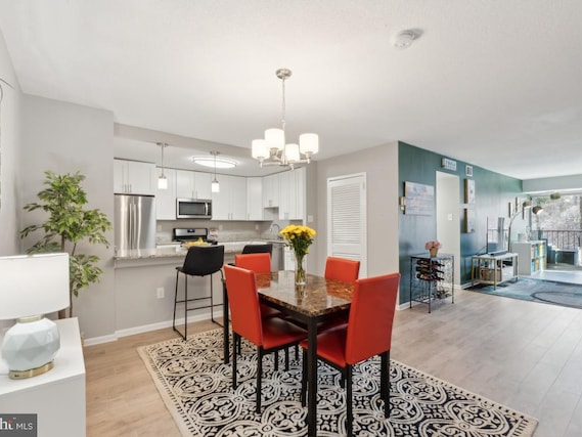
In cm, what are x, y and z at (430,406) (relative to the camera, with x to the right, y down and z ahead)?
(96, 130, 198)

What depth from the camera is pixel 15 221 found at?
7.82ft

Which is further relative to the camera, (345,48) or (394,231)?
(394,231)

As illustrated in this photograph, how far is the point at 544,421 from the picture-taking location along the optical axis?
72.1 inches

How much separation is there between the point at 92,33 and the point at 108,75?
55 cm

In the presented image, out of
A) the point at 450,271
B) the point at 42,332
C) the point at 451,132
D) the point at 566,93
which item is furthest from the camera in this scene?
the point at 450,271

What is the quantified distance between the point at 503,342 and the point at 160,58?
415 centimetres

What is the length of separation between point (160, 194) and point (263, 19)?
15.0 ft

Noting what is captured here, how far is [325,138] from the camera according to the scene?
13.4 feet

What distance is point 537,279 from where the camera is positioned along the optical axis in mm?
6224

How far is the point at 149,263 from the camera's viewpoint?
3434 mm

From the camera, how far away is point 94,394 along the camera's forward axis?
214 centimetres

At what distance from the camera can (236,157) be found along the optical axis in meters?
4.64

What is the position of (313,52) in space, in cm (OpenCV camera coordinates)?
(16, -116, 202)

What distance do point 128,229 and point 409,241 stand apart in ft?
14.1

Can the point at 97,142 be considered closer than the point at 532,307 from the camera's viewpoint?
Yes

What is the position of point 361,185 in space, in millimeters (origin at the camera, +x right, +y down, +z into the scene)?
(1143, -530, 4661)

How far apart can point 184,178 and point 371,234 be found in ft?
12.6

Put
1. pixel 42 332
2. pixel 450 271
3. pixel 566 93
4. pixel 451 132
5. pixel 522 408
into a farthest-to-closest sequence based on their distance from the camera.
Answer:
pixel 450 271 > pixel 451 132 > pixel 566 93 > pixel 522 408 > pixel 42 332

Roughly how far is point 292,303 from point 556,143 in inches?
199

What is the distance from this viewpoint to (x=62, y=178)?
2422 millimetres

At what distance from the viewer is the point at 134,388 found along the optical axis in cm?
222

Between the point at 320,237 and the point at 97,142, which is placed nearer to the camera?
the point at 97,142
